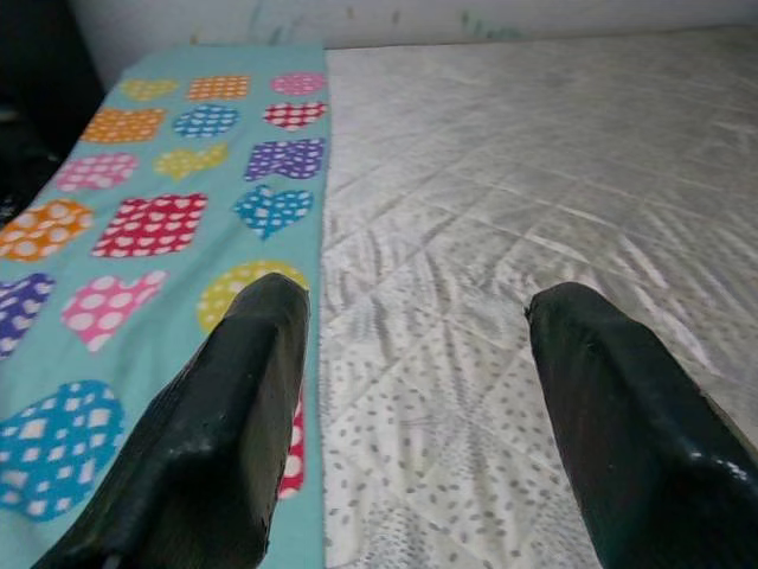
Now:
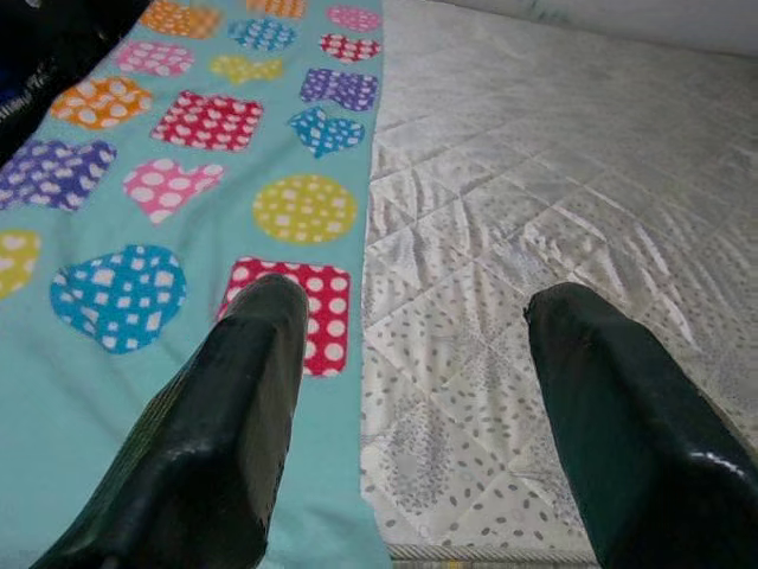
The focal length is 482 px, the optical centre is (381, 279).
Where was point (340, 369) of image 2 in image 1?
[298, 487]
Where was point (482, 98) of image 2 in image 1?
[437, 135]
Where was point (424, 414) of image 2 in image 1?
[400, 525]
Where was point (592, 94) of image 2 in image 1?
[554, 102]
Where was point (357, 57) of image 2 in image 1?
[303, 122]
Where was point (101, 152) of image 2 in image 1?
[38, 284]
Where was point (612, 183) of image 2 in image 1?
[588, 194]
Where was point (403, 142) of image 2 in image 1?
[356, 201]
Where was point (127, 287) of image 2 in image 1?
[60, 434]
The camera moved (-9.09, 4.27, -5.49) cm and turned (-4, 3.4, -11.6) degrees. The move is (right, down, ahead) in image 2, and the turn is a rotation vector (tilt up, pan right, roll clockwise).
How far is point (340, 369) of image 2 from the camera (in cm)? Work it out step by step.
Same point in image 1: (298, 487)
Lens distortion: small
Without the rotation = (298, 487) rotated by (4, -3.4, 11.6) degrees = (234, 428)
Shift in x = 234 - 340 = -106 px
Pixels from centre = 234 - 381 = -147 px
Depth = (focal length * move right - pixels from centre * move ahead) / shift = (482 * (-9.09) - (-147) * (-5.49)) / (-106) = (-4381.38 - 807.03) / (-106) = -5188.41 / (-106) = 48.9 cm
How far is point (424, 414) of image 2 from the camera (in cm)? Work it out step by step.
Same point in image 1: (400, 525)
Lens distortion: small
Without the rotation = (400, 525) rotated by (4, -3.4, 11.6) degrees = (326, 481)
Shift in x = 326 - 424 = -98 px
Pixels from centre = 326 - 381 = -55 px
Depth = (focal length * move right - pixels from centre * move ahead) / shift = (482 * (-9.09) - (-55) * (-5.49)) / (-98) = (-4381.38 - 301.95) / (-98) = -4683.33 / (-98) = 47.8 cm
